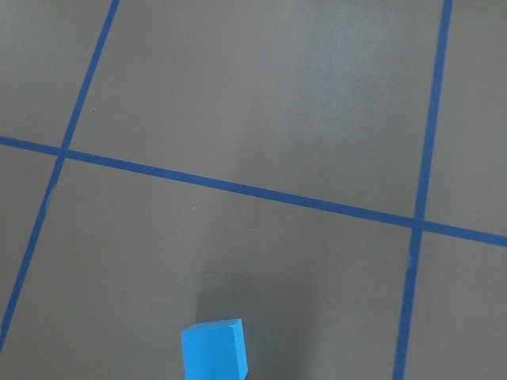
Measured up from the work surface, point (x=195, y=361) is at 5.7 centimetres.
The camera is 38.3 centimetres above the work surface.
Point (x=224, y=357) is 5.7 centimetres above the work surface.
